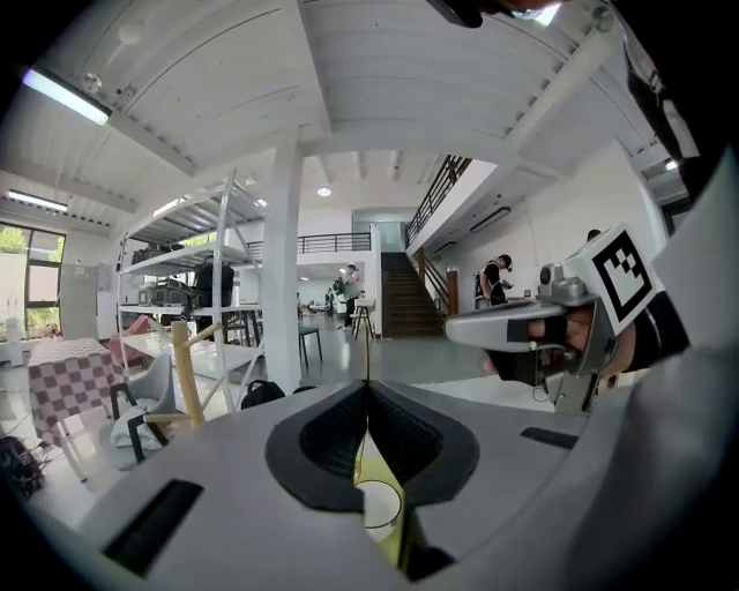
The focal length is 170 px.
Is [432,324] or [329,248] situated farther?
[329,248]

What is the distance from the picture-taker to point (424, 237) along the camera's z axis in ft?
15.49

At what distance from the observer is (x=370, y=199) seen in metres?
6.64

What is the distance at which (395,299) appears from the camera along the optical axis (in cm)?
430.6

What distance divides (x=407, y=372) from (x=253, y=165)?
288.9cm

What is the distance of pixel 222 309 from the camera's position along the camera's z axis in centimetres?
92.0

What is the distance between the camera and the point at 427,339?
296.4 centimetres

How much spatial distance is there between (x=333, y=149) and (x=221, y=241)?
1.45 m

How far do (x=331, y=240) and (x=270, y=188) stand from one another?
5806 millimetres

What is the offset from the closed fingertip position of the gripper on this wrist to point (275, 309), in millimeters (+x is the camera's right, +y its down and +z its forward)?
(-745, 67, 1193)

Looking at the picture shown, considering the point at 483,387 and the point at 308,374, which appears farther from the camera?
the point at 308,374

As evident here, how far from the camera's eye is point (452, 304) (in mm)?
3226

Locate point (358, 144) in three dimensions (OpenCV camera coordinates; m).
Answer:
(-0.085, -1.534, 1.445)

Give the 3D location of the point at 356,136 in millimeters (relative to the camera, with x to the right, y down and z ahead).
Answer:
(-106, -1569, 1365)

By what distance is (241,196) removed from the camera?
40.91 inches

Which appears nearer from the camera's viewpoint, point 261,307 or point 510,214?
point 261,307

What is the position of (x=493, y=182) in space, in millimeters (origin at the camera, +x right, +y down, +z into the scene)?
(1774, -1574, 1864)

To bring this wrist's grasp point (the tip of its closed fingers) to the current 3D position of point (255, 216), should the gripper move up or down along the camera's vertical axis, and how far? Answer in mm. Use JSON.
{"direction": "up", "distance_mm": 796}

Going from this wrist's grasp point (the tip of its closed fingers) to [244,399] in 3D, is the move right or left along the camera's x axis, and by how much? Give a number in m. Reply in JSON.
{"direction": "left", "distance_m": 0.799}

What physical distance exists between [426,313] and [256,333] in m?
3.44

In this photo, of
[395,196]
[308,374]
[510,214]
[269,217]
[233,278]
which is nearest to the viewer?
[233,278]

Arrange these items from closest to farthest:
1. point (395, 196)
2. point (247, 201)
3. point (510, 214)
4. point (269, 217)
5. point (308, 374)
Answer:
1. point (247, 201)
2. point (269, 217)
3. point (308, 374)
4. point (510, 214)
5. point (395, 196)

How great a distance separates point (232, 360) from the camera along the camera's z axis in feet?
3.53

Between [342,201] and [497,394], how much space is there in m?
7.59

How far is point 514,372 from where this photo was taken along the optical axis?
0.467 ft

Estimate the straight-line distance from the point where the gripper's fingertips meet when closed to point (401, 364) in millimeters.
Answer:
2050

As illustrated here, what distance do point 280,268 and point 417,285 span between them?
3.87m
